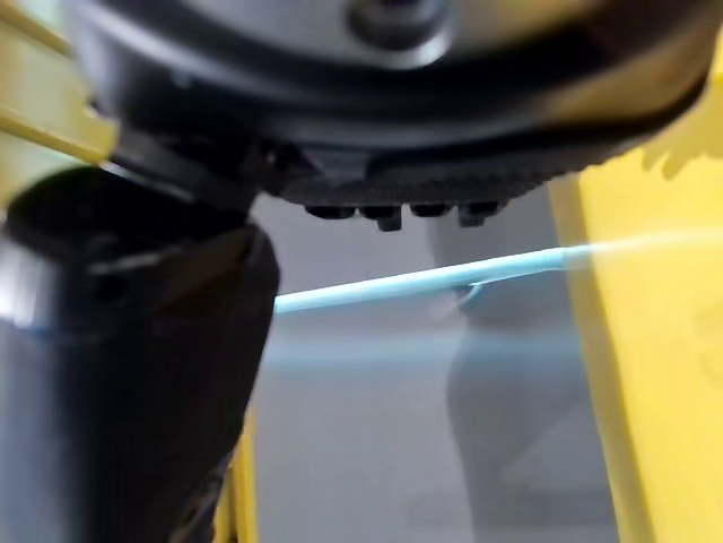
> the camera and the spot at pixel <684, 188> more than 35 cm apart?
No
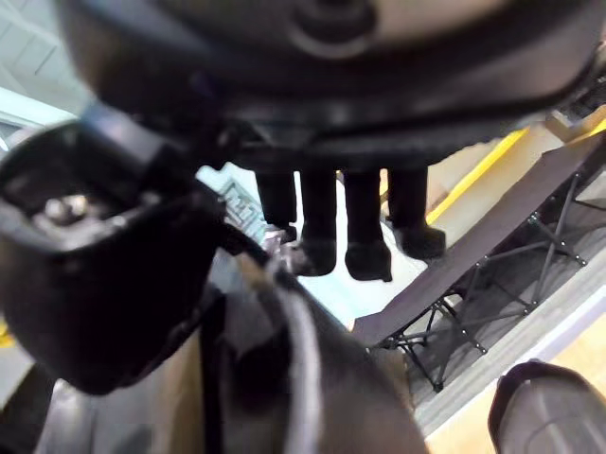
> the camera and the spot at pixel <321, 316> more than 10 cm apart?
No
